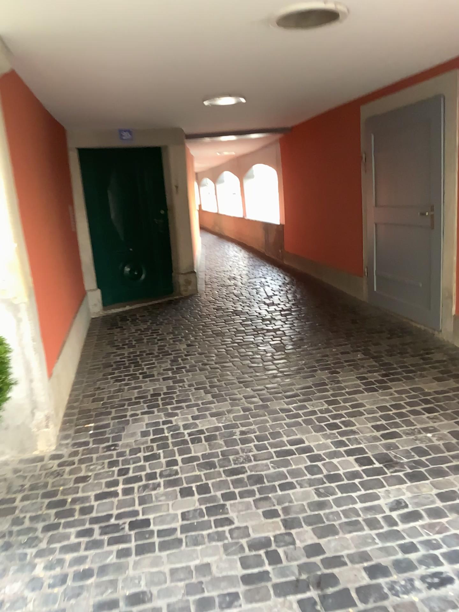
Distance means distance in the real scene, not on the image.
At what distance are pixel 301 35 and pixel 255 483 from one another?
2.37 meters

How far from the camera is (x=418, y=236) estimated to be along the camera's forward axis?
14.3ft

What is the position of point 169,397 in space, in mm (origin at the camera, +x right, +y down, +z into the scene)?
(-417, 636, 3504)

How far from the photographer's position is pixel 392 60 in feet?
11.7

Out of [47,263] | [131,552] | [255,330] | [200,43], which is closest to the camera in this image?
[131,552]

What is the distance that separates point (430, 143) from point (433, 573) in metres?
3.25

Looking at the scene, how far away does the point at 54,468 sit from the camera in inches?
106

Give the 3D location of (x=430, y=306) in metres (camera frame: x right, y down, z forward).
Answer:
(1.67, 0.02, 4.27)

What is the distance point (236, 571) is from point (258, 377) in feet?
6.23

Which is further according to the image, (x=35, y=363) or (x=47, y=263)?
(x=47, y=263)

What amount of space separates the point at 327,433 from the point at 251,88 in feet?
9.23

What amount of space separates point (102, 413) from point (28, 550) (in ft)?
4.07

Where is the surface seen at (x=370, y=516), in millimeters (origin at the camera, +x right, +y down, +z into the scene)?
(589, 892, 2146)

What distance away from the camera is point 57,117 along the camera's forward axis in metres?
4.53

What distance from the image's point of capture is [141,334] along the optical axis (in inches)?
196

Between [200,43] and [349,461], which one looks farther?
[200,43]

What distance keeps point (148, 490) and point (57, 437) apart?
86 centimetres

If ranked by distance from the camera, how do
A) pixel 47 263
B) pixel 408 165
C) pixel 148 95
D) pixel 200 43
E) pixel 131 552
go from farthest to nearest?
1. pixel 408 165
2. pixel 148 95
3. pixel 47 263
4. pixel 200 43
5. pixel 131 552

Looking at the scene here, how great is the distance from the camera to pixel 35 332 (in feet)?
9.37

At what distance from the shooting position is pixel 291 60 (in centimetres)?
331

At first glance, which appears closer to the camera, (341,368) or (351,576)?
(351,576)

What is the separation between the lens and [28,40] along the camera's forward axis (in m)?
2.48

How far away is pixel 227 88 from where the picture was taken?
4.03 metres
